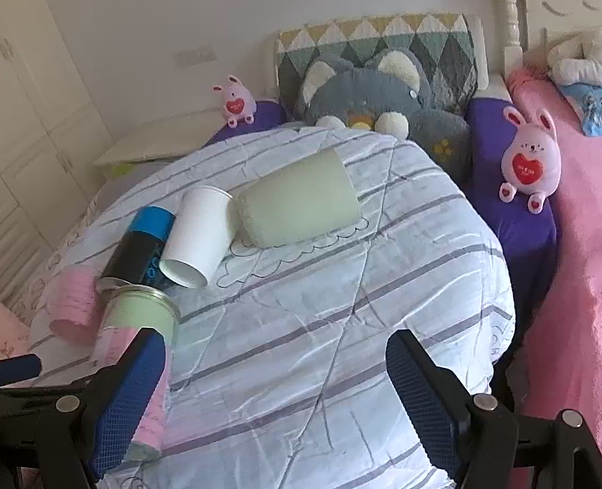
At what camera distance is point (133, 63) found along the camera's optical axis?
1495 millimetres

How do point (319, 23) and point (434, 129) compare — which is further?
point (319, 23)

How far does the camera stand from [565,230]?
0.456 metres

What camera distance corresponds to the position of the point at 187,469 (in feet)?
0.627

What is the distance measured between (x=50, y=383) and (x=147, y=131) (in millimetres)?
1674

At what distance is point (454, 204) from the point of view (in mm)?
333

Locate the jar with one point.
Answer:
(138, 325)

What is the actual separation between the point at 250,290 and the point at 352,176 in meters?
0.188

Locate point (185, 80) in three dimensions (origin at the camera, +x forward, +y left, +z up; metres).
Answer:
(1.490, 0.557, 0.811)

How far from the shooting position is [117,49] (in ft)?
4.754

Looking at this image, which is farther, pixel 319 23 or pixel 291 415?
pixel 319 23

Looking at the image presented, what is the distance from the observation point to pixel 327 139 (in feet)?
1.624

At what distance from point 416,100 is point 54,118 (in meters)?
1.952

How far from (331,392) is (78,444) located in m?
0.186

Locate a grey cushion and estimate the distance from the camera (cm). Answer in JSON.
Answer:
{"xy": [379, 97], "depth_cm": 86.9}

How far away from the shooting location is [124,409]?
0.250ft

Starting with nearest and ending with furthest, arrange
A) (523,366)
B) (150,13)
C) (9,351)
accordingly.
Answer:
(523,366) → (9,351) → (150,13)

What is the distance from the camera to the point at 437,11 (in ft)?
2.913

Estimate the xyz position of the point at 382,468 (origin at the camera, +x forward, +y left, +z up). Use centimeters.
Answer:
(18.6, -5.6, -14.5)
